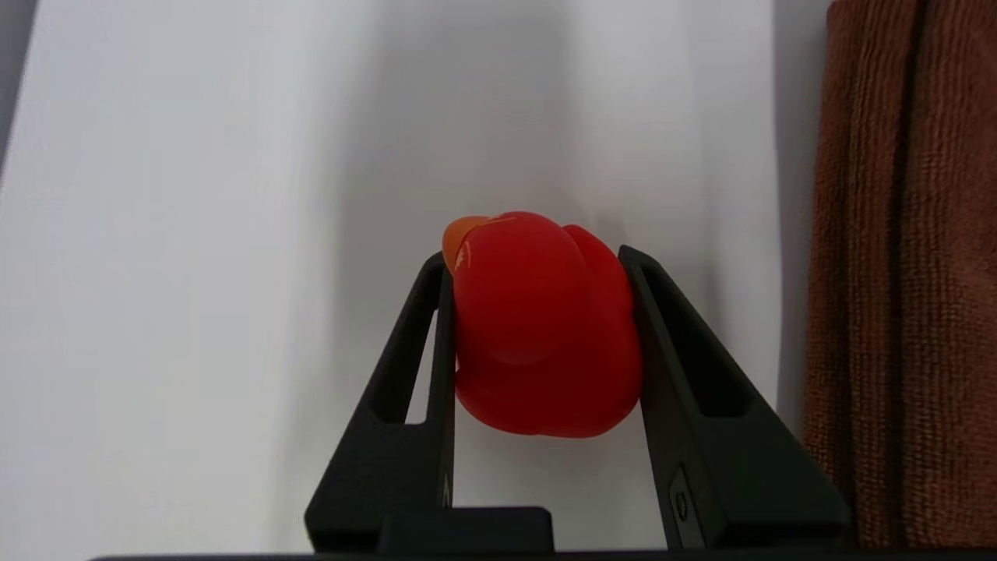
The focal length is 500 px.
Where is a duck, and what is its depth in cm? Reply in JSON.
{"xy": [546, 328], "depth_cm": 9.3}
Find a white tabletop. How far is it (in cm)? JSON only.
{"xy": [195, 273], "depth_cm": 15.4}
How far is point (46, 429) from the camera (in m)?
0.150
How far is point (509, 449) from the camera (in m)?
0.136
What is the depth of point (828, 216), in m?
0.124
